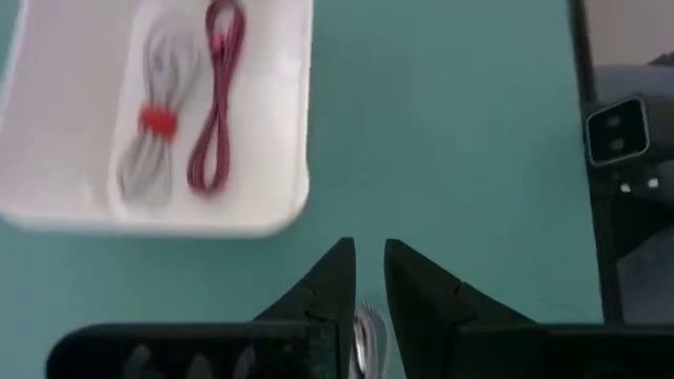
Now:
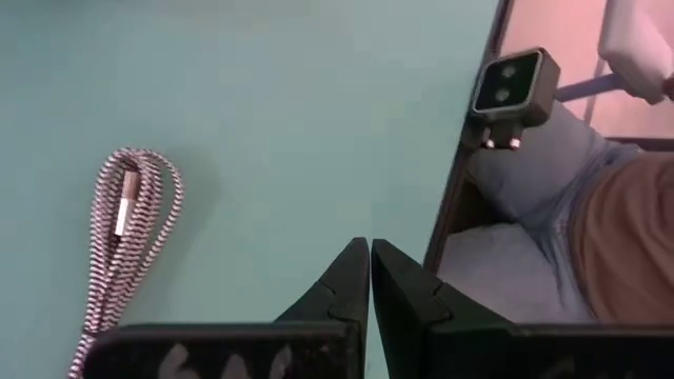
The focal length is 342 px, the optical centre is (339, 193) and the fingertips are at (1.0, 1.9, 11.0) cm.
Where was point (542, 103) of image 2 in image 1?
[667, 142]
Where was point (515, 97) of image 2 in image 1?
[632, 144]
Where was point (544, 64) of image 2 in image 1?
[651, 108]
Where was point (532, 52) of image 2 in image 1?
[629, 99]
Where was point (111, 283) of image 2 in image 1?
out of view
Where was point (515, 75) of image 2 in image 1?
[622, 122]
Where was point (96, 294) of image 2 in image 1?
out of view
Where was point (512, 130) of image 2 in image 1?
[643, 171]
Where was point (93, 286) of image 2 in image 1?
out of view
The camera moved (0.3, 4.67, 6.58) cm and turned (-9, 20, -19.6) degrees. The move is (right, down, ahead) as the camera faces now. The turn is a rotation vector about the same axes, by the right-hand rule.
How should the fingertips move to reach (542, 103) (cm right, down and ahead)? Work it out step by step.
Match in image 1: (667, 142)
Lens distortion: small
With the camera's turn undone = (667, 142) rotated by (9, -20, 19.6) degrees = (500, 177)
Disparity in y = 177 - 103 = 74 px
Pixels from centre = 177 - 193 = -16 px
Depth = (focal length * move down - pixels from centre * move ahead) / disparity = (342 * 4.67 - (-16) * 6.58) / 74 = (1597.14 - (-105.28)) / 74 = 1702.42 / 74 = 23.0 cm
Right of the camera ≈ 13.8 cm
Down from the camera ≈ -6.1 cm
Offset = (right, down, depth) - fingertips = (13.8, -6.1, 23.0) - (1.0, 1.9, 11.0) = (12.8, -8.0, 12.0) cm
Between the fingers? no
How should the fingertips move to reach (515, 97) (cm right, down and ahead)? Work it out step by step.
Match in image 1: (632, 144)
Lens distortion: small
With the camera's turn undone = (632, 144) rotated by (9, -20, 19.6) degrees = (479, 169)
Disparity in y = 169 - 97 = 72 px
Pixels from centre = 169 - 193 = -24 px
Depth = (focal length * move down - pixels from centre * move ahead) / disparity = (342 * 4.67 - (-24) * 6.58) / 72 = (1597.14 - (-157.92)) / 72 = 1755.06 / 72 = 24.4 cm
Right of the camera = (x - centre x) * depth / focal length = (515 - 339) * 24.4 / 342 = 12.6 cm
Down from the camera = (y - centre y) * depth / focal length = (97 - 193) * 24.4 / 342 = -6.8 cm
Offset = (right, down, depth) - fingertips = (12.6, -6.8, 24.4) - (1.0, 1.9, 11.0) = (11.6, -8.7, 13.4) cm
Between the fingers? no
